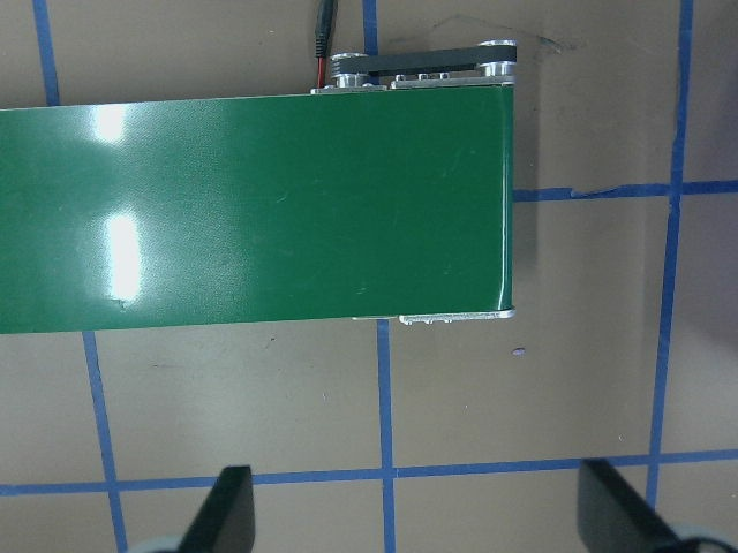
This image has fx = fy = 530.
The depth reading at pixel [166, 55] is 16 in.
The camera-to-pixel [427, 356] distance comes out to 18 in.
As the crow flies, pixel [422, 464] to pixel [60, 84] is 17 in.
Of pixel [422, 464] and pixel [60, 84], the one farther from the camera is pixel [422, 464].
